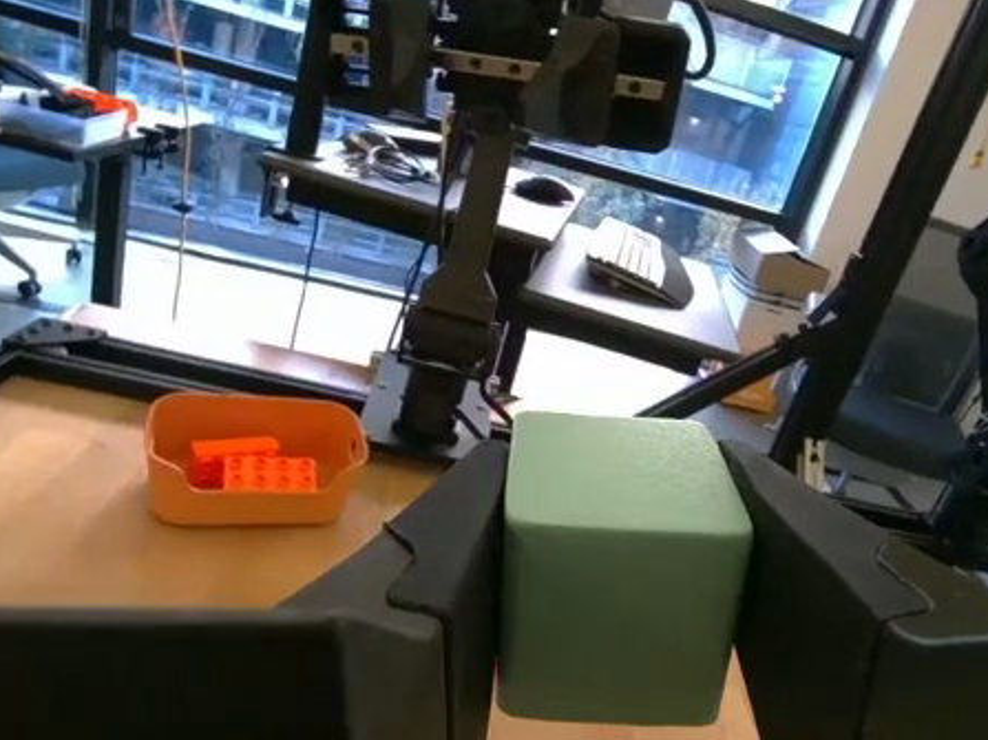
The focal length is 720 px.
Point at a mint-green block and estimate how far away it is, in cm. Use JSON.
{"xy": [624, 559], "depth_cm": 8.3}
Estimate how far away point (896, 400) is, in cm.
234.2
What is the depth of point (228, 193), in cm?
324.3
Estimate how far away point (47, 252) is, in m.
2.815
